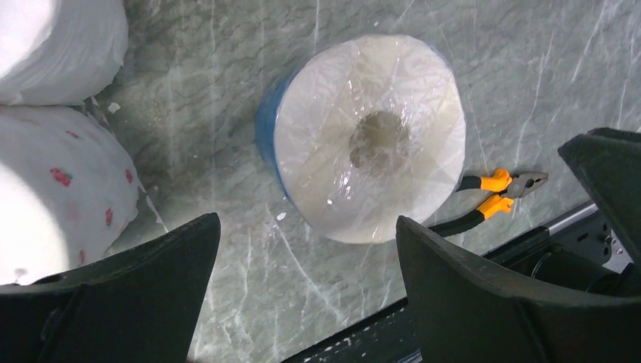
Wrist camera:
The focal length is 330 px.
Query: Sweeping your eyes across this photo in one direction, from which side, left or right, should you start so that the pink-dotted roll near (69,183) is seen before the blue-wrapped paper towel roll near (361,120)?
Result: left
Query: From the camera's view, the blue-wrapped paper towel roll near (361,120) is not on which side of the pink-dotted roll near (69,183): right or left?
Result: left
